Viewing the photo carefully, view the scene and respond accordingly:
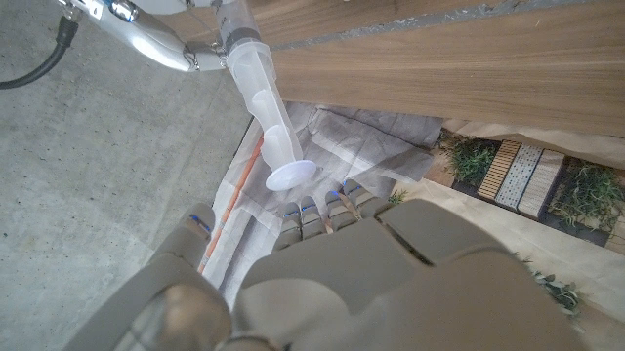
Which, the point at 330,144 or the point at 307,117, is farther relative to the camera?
the point at 307,117

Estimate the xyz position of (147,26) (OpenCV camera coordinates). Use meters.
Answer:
(-0.192, -0.171, 0.264)

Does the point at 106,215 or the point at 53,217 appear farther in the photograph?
the point at 106,215

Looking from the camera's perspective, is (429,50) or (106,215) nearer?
(429,50)

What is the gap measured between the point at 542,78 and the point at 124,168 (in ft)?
3.543

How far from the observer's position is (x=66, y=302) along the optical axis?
29.78 inches

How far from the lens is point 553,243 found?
1.158ft

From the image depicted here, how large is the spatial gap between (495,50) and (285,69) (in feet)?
1.609

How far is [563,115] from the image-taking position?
1.184 ft

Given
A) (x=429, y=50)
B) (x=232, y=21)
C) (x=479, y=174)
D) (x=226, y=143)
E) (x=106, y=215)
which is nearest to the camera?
(x=232, y=21)

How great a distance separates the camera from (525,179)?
0.394 m

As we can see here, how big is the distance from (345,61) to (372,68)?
63 millimetres

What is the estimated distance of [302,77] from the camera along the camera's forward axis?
64.9 centimetres

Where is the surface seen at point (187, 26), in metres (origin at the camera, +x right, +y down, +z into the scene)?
(-0.366, -0.429, 0.663)

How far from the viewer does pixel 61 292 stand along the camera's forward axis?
0.738m

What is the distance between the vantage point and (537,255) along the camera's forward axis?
1.180 feet

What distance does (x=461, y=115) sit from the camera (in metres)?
0.479

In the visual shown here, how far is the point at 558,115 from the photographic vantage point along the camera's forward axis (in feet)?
1.200

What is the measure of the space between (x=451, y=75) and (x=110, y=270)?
3.894 ft

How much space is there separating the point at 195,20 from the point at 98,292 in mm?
941

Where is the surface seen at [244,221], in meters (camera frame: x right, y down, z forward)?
(-0.240, 0.146, 0.834)

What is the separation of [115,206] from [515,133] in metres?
1.154

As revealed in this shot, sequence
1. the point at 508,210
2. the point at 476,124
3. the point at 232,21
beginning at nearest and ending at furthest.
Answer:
the point at 232,21
the point at 508,210
the point at 476,124
